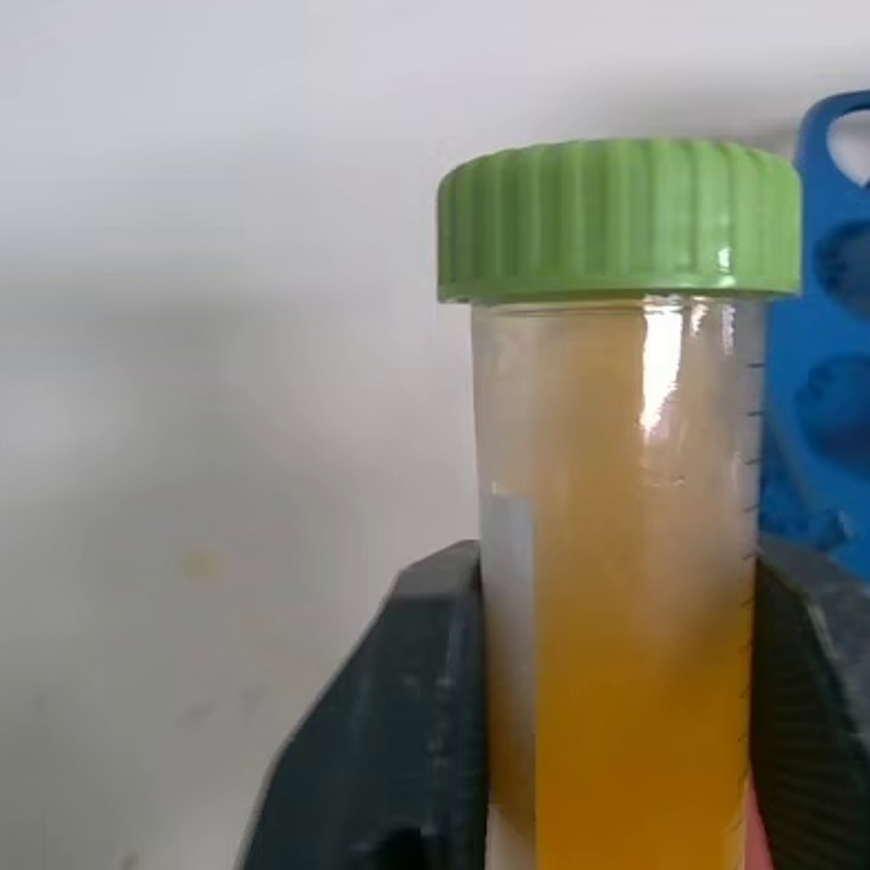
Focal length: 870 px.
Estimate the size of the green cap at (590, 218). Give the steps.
Physical span ~ 3.3 cm
Endpoints: (439, 223), (800, 212)
Apparent span = sqrt((800 - 439)**2 + (223 - 212)**2) = 361 px
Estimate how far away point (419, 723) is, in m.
0.064
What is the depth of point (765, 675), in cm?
8.2
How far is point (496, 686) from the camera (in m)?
0.083
